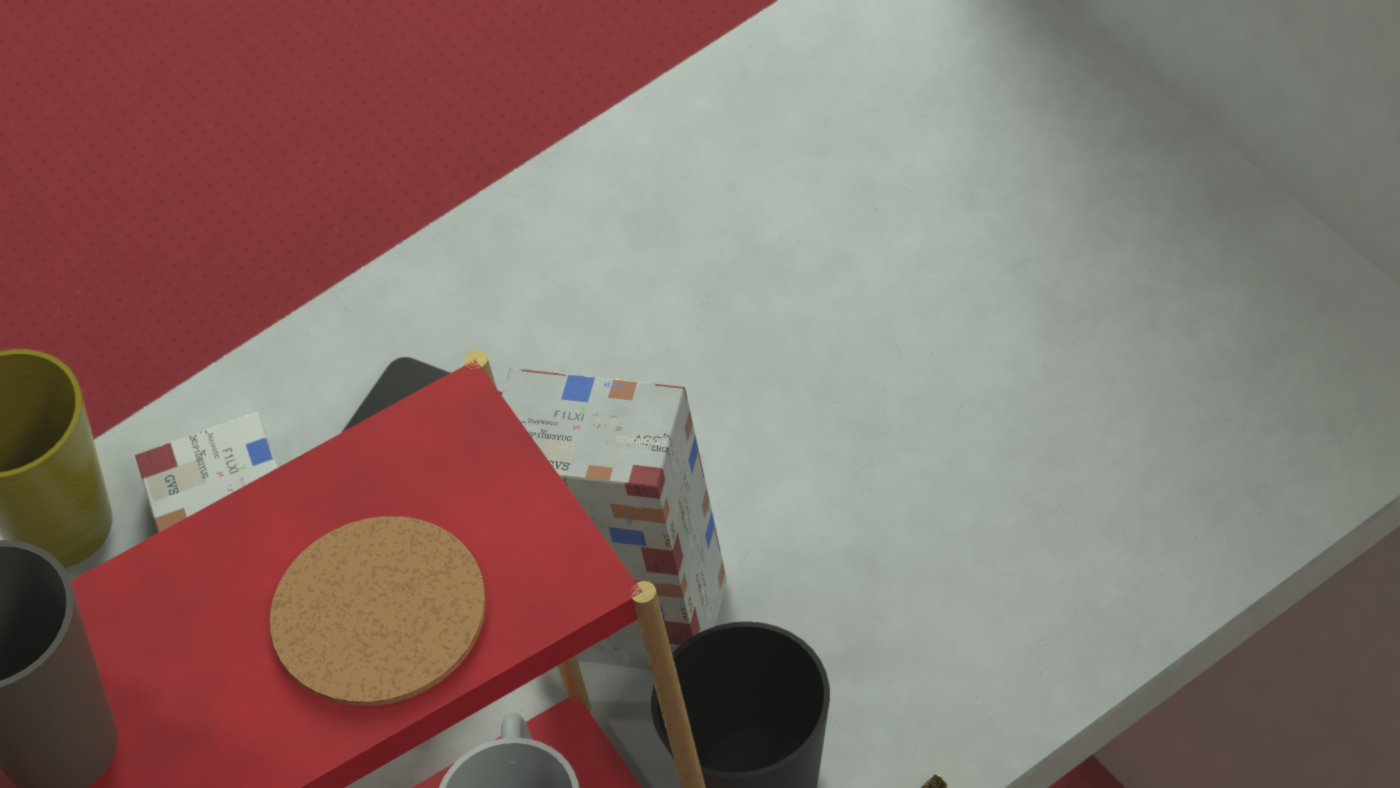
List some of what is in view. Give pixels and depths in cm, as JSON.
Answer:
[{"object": "coaster", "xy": [378, 611], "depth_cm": 142.8}]

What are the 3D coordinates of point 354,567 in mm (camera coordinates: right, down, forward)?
(-152, 76, 1443)

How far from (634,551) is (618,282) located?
0.974 feet

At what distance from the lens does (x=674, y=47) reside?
130.61 inches

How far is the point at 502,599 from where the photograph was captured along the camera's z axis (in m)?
1.428

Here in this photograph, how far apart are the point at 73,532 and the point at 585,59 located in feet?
5.128

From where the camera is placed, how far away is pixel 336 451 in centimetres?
148.7

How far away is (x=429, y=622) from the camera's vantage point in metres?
1.421

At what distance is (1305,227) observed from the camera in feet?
6.211

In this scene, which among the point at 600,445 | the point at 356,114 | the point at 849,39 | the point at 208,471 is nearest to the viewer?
the point at 600,445

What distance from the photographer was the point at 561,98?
3296 mm

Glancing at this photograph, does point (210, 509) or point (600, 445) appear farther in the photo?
point (600, 445)

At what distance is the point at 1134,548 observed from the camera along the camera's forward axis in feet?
5.840

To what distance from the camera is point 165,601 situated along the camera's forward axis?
1450 millimetres

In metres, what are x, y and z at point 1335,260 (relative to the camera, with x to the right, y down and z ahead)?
(0.364, -0.076, 1.877)

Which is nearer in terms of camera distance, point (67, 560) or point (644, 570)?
point (644, 570)

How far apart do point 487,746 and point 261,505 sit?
202 millimetres

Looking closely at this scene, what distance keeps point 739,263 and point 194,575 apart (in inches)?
21.92
